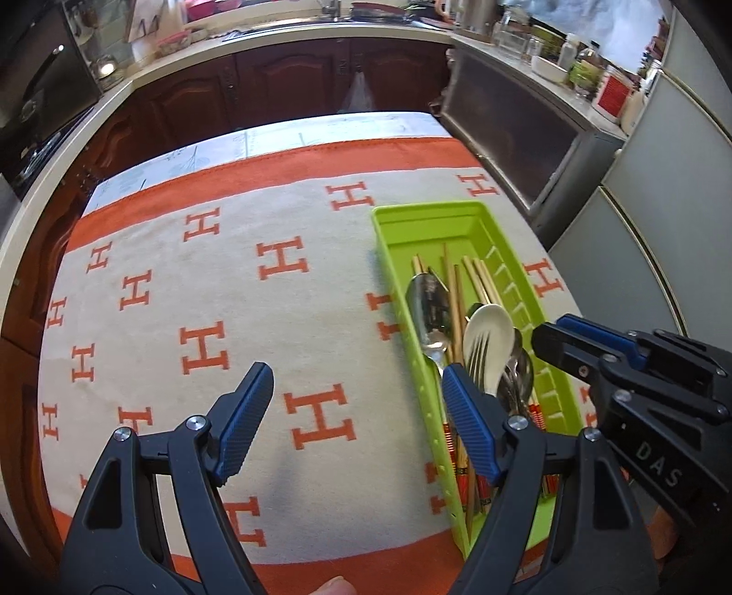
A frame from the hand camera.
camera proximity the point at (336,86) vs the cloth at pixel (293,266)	The cloth at pixel (293,266)
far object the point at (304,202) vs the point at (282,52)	The point at (282,52)
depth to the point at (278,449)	17.9 cm
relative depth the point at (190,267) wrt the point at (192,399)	6.2 cm
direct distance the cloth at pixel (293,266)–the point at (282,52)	79.9 cm
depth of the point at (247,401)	9.0 cm
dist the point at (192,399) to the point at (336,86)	96.0 cm
